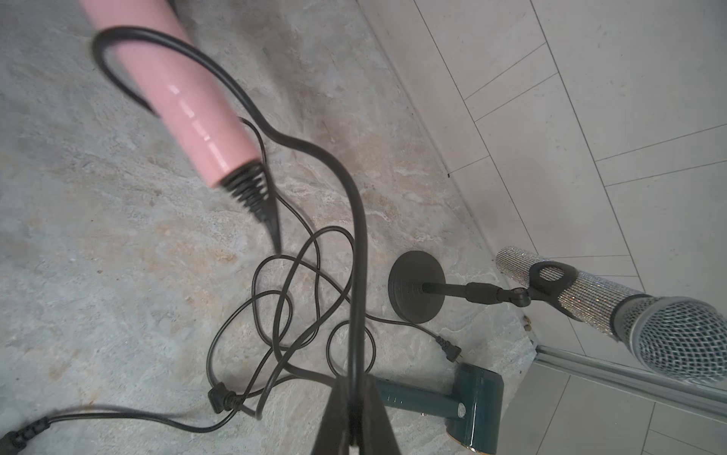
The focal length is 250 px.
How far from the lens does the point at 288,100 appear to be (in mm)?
372

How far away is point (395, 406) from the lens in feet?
1.231

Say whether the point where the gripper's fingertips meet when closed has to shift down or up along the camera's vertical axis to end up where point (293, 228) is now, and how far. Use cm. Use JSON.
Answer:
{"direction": "up", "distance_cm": 6.7}

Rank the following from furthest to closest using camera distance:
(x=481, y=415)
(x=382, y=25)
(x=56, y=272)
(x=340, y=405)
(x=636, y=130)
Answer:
1. (x=382, y=25)
2. (x=481, y=415)
3. (x=636, y=130)
4. (x=56, y=272)
5. (x=340, y=405)

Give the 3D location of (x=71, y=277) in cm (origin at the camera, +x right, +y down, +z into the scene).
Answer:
(-28.5, 3.4, 25.8)

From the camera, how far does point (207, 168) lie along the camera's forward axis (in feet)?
0.424

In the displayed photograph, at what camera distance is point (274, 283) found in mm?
343

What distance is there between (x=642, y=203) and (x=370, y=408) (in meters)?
0.476

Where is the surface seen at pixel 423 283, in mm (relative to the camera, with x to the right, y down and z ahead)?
(120, 67, 428)

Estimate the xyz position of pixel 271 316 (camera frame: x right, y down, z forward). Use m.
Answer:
(-0.107, 0.092, 0.338)

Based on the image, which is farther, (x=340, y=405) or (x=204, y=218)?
(x=204, y=218)

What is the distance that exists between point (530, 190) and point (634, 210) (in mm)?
126

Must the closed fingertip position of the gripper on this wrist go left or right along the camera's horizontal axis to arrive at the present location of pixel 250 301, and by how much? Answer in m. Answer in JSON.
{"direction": "left", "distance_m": 0.130}

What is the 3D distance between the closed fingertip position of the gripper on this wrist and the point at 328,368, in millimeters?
298

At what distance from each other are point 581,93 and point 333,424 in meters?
0.446

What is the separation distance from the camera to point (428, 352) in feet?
1.463

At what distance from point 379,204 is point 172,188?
285 millimetres

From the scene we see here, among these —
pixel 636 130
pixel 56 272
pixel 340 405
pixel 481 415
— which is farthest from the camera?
pixel 481 415

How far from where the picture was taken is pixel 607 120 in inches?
12.57

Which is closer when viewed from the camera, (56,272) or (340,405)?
(340,405)

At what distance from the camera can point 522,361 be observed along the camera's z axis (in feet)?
1.829

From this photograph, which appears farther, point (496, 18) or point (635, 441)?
point (635, 441)

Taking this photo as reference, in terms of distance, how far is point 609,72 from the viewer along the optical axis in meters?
0.295

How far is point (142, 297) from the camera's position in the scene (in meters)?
0.281

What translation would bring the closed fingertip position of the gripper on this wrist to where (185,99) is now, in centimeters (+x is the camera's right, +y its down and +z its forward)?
(-8.2, -11.5, 3.0)

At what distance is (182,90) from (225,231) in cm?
22.0

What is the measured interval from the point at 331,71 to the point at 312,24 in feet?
0.231
